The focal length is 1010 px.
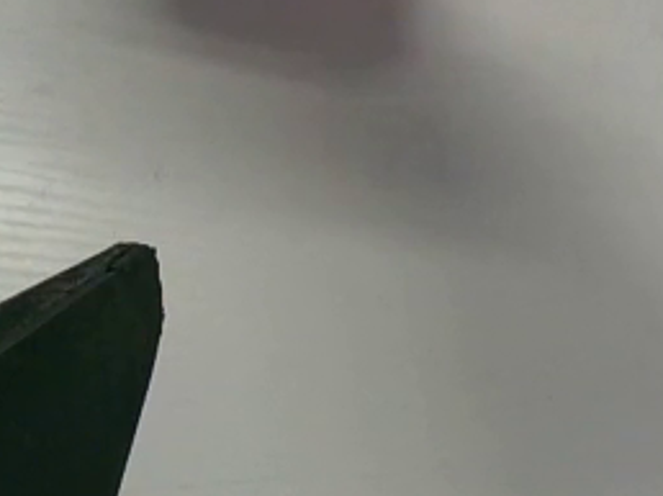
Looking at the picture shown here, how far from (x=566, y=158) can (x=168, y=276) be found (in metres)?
0.228

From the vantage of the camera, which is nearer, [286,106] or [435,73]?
[286,106]

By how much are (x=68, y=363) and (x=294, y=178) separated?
11.32 inches

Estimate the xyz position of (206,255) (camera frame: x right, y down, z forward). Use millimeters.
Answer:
(-44, 2, 380)

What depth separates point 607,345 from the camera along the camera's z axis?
0.493 metres

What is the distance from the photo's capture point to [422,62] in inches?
18.14

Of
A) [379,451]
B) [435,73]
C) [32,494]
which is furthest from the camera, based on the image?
[435,73]

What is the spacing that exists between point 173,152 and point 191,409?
0.093m

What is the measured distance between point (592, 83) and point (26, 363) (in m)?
0.460

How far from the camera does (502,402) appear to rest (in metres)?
0.448

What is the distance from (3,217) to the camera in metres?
0.343

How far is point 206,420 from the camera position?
1.210ft

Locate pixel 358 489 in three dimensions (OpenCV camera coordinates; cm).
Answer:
(1.2, 9.2, 39.8)

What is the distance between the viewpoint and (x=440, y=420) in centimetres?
42.6

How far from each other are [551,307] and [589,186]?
74mm

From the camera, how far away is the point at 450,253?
448mm

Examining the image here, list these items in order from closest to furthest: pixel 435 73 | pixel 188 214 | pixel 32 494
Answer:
pixel 32 494 < pixel 188 214 < pixel 435 73

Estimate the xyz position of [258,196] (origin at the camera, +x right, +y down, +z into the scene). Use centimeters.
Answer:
(-2.7, -2.0, 39.7)

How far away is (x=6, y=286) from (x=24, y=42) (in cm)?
8.4

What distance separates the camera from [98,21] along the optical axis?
373 mm

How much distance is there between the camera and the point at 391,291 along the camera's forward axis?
425mm

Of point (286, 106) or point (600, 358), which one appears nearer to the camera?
point (286, 106)

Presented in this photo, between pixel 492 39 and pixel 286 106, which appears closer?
pixel 286 106
